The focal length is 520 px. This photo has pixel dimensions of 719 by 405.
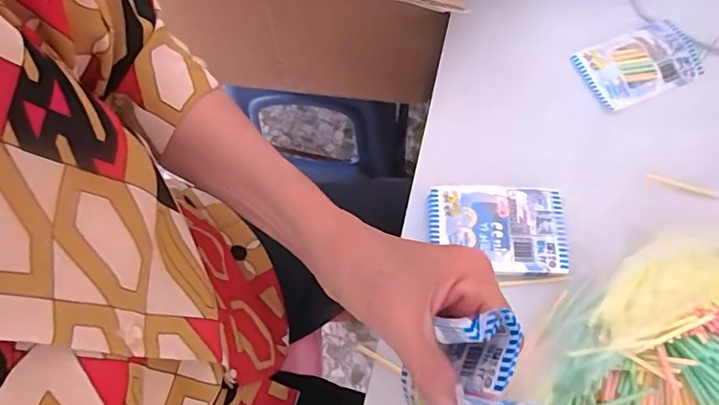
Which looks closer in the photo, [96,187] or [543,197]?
[96,187]

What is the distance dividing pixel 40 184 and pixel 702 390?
416 millimetres

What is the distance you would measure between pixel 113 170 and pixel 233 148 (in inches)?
3.04

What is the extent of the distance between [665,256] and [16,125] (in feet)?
1.369

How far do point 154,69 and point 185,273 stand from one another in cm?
13.1

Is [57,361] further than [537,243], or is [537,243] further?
[537,243]

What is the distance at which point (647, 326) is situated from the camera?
35.1cm

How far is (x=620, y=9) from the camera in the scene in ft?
1.665

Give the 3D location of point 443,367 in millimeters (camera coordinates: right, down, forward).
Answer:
(41, 81, 253)

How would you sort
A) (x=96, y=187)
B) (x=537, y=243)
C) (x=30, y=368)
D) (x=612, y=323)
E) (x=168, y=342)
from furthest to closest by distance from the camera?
(x=537, y=243) → (x=612, y=323) → (x=168, y=342) → (x=96, y=187) → (x=30, y=368)

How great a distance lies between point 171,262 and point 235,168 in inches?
2.62

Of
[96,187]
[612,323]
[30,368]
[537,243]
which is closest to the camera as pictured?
[30,368]

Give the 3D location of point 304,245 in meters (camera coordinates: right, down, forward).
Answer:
(-0.032, 0.025, 0.297)

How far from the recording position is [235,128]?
32.4cm

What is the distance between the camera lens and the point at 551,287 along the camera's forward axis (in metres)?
0.410

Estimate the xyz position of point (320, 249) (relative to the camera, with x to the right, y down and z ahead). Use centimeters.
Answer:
(-2.1, 2.6, 28.3)

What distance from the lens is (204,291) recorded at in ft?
1.037

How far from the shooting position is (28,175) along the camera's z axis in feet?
0.729

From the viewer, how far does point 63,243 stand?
0.767ft

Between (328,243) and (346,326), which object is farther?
(346,326)

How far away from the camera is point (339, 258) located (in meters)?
0.272

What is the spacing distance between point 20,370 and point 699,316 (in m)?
0.402

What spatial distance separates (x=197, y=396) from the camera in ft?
1.016
